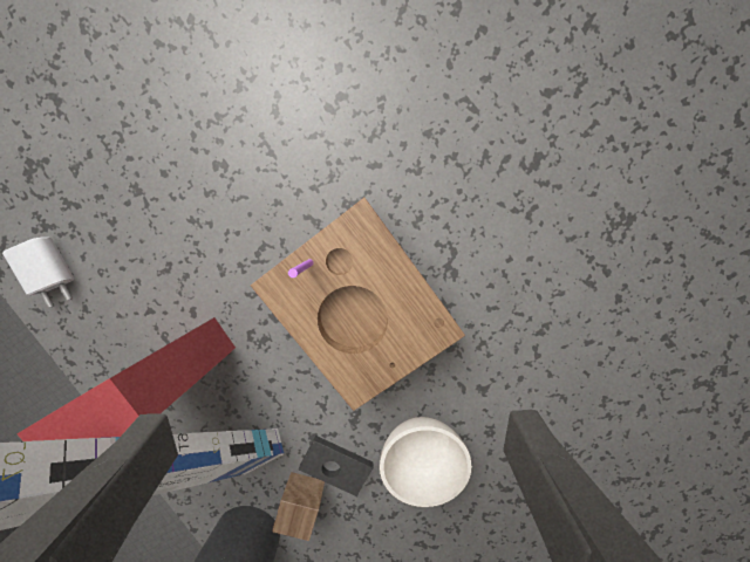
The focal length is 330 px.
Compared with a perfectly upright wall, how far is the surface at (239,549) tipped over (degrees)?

2

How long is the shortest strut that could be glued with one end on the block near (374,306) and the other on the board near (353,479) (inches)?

2.9

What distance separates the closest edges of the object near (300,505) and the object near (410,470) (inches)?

2.5

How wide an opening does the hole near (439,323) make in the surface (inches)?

0.3

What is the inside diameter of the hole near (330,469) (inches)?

0.7

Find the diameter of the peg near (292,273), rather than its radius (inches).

0.2

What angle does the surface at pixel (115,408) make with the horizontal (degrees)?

0

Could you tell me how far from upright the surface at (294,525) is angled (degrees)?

90

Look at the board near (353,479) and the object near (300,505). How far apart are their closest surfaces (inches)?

0.2

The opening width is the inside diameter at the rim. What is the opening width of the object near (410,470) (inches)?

2.8

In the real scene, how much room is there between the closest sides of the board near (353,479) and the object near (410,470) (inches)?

0.7

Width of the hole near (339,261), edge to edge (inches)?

0.8

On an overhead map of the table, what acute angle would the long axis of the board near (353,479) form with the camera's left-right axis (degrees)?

27

